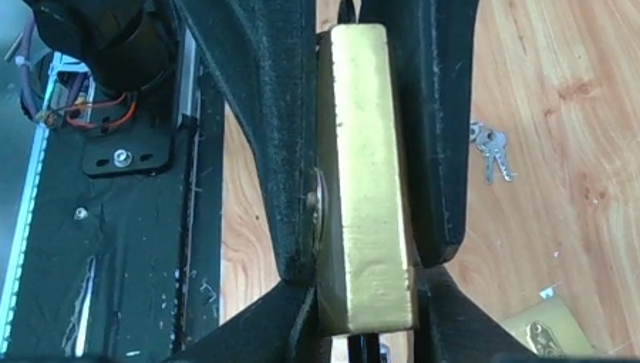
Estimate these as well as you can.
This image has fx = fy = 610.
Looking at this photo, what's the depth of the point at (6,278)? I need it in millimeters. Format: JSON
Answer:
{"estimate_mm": 475}
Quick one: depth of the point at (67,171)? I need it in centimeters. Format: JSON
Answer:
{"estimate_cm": 50.7}
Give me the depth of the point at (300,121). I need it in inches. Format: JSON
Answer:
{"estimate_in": 3.9}
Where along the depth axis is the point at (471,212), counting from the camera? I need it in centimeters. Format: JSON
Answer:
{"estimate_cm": 43.2}
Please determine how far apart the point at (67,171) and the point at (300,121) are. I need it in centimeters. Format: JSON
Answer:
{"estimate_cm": 45.1}
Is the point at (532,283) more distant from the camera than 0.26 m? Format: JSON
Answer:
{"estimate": true}
